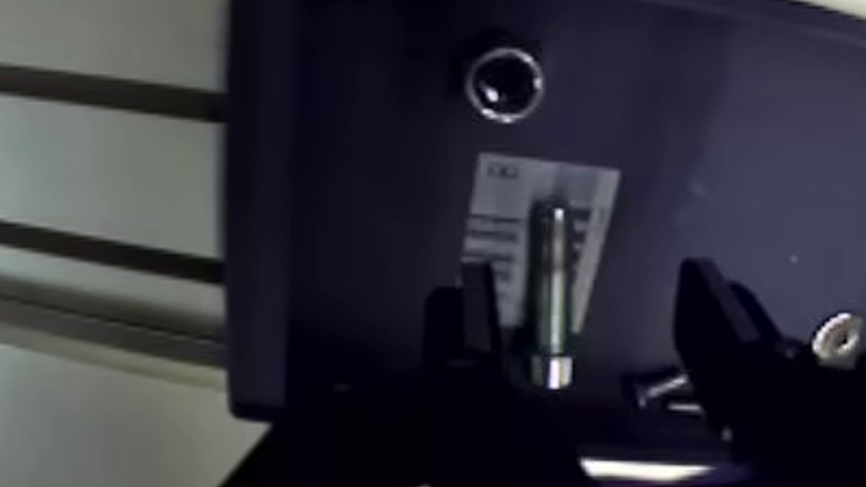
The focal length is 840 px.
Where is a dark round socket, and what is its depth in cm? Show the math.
Location: (505, 75)
Endpoints: (464, 85), (542, 85)
Apparent size = 542 − 464 = 78 px
Physical size ≈ 1.8 cm
Depth = focal length × physical size / apparent size = 840 × 1.8 / 78 = 19.4 cm
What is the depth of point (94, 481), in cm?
26.0
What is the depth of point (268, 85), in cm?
17.4
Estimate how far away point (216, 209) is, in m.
0.222
